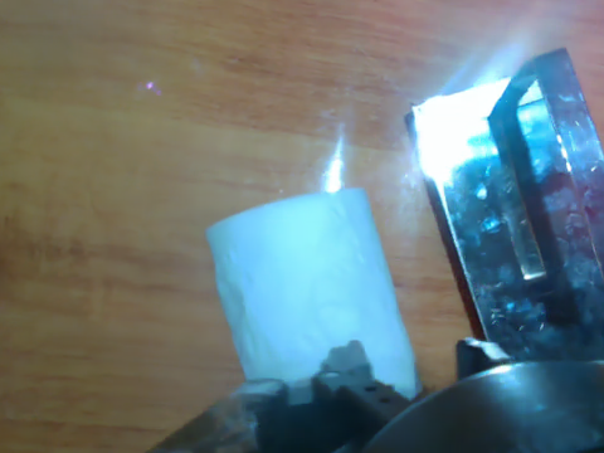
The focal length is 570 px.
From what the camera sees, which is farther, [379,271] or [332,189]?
[332,189]

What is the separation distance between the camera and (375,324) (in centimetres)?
26.9

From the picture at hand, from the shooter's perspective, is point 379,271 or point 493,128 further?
point 493,128

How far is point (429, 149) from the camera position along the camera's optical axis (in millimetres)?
350

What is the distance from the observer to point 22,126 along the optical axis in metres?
0.36

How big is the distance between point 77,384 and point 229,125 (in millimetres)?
183

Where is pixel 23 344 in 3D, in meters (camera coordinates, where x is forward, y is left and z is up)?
(0.350, 0.169, -0.071)

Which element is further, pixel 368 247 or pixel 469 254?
pixel 469 254

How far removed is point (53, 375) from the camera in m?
0.35

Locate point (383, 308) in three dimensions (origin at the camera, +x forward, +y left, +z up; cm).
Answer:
(27.5, -3.9, -4.0)

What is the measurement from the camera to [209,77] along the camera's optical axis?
365mm

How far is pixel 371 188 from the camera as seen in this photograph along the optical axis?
356mm

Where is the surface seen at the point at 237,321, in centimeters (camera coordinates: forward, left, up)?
(28.0, 3.2, -4.7)

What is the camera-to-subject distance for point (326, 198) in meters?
0.27

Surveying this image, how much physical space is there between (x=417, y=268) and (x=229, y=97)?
6.29 inches

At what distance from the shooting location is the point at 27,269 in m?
0.35

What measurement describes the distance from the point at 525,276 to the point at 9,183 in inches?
12.69

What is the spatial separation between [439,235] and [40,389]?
26.0 cm

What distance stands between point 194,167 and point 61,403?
163 mm

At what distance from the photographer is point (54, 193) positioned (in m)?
0.36

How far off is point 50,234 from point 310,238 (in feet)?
0.60
